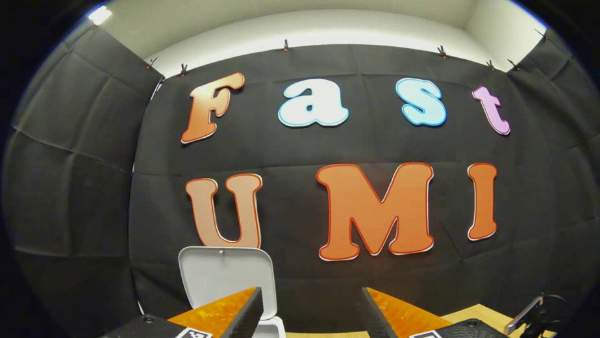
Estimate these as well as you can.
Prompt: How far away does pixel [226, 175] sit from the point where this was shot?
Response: From the lens, pixel [226, 175] is about 73.2 cm away.

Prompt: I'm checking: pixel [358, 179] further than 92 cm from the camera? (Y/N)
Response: N

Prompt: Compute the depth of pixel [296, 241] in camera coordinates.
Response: Seen from the camera, pixel [296, 241] lies at a depth of 63.0 cm.

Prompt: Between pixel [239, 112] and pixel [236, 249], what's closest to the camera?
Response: Of pixel [239, 112] and pixel [236, 249], the shallower in depth is pixel [236, 249].

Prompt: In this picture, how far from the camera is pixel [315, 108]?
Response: The estimated depth of pixel [315, 108] from the camera is 75.1 cm.

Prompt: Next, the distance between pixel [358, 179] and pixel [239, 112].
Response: The distance from pixel [358, 179] to pixel [239, 112] is 56.0 cm.

